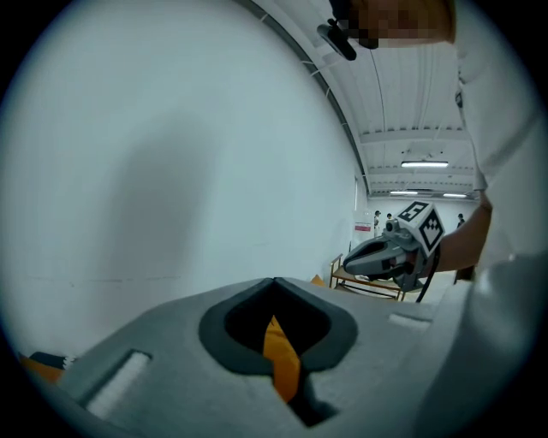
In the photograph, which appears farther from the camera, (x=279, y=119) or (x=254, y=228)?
(x=279, y=119)

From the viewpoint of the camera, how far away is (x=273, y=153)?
0.617m

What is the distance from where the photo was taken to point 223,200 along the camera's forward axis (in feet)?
1.468

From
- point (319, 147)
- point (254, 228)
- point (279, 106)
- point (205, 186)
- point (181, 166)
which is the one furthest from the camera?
point (319, 147)

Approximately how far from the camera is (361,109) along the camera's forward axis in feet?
4.445

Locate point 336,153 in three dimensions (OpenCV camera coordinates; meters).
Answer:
(0.793, -0.780, 1.401)

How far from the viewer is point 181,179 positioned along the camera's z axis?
335 mm

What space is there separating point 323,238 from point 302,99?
3.947ft

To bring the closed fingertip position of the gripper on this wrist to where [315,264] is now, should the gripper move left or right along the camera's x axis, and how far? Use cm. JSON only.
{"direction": "right", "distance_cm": 36.0}

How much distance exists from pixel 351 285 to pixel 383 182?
4.738m

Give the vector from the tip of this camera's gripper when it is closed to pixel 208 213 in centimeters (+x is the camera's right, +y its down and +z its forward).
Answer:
(-22.1, -6.5, 29.7)

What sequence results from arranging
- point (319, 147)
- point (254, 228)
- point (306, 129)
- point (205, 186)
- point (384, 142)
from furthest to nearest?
point (384, 142), point (319, 147), point (306, 129), point (254, 228), point (205, 186)

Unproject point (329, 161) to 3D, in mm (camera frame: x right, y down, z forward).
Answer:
(578, -567, 1194)

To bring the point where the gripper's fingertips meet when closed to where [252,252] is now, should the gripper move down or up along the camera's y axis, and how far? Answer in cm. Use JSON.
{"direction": "down", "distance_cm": 10.3}

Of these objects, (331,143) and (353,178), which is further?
(353,178)

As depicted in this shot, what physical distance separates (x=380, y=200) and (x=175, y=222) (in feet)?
21.323

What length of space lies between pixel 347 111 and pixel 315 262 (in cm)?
195.5

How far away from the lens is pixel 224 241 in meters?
0.454

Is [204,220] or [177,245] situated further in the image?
[204,220]

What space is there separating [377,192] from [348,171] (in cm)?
430.6

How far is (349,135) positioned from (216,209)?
270.9cm

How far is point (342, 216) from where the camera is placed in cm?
159.2

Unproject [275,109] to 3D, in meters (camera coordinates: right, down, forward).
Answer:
(0.017, -0.612, 0.607)

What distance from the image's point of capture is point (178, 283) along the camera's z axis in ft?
1.082

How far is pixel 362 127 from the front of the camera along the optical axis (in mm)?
1745

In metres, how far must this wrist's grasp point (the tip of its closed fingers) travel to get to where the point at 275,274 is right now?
0.597

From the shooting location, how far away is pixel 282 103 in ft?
2.123
